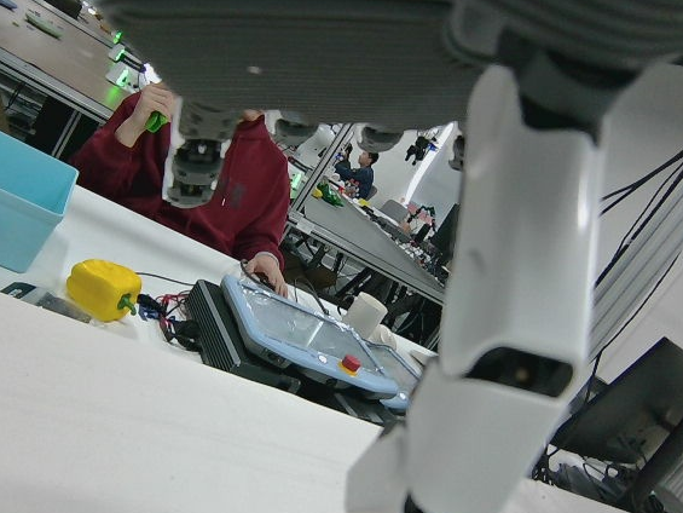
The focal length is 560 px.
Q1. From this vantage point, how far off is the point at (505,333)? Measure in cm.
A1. The point at (505,333) sits about 7.9 centimetres away.

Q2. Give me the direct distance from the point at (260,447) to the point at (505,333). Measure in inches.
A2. Just about 21.5 inches.

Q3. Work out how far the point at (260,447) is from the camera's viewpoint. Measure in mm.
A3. Estimated at 579 millimetres.

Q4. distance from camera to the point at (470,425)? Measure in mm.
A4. Looks like 84 millimetres.

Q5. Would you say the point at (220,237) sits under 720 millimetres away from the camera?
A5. No.

